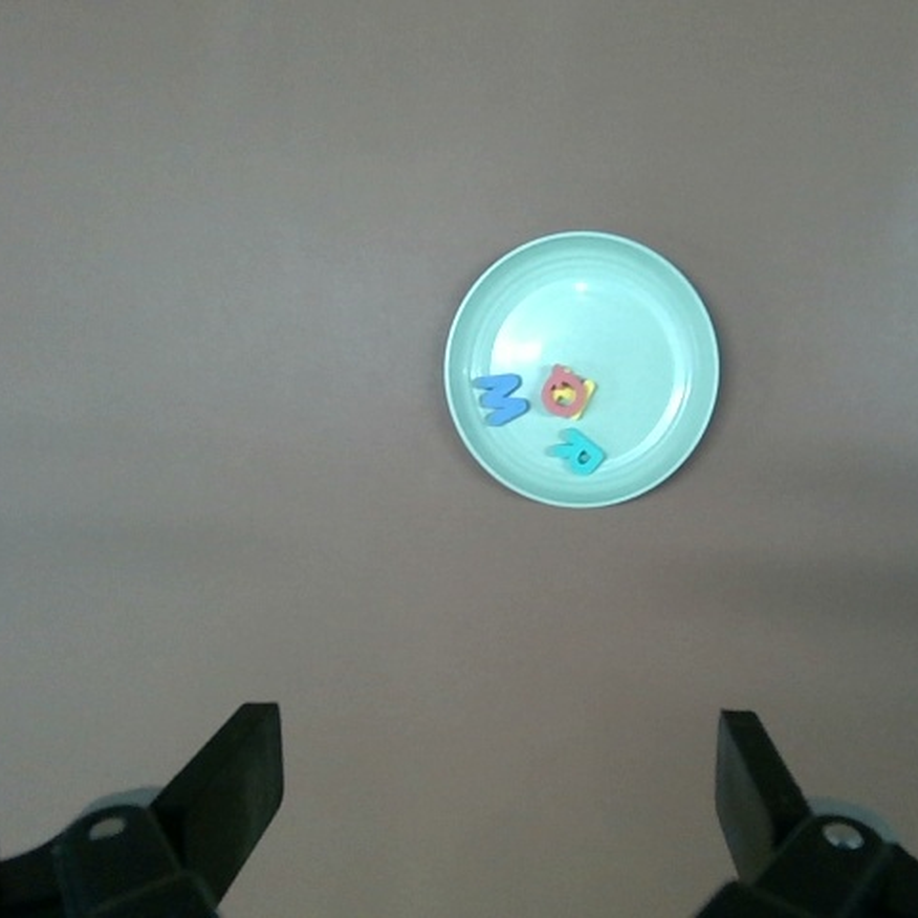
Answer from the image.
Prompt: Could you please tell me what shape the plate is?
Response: The plate is round.

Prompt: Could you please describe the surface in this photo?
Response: It is a plain, smooth, greyish-brown surface.

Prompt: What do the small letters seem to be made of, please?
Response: Foam or plastic, it seems.

Prompt: pointing at the blue letter at <500, 398>: required horizontal and vertical move
In millimetres, please. No need to be exact. Tell me briefly.
Response: The offset is 26 mm left and 79 mm up.

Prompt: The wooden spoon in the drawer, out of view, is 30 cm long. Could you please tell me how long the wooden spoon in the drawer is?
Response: 30 cm

Prompt: Relative to where the hand is now, is the teal letter at <578, 454> left or right? Tell me briefly.
Response: Right for the teal letter at <578, 454>.

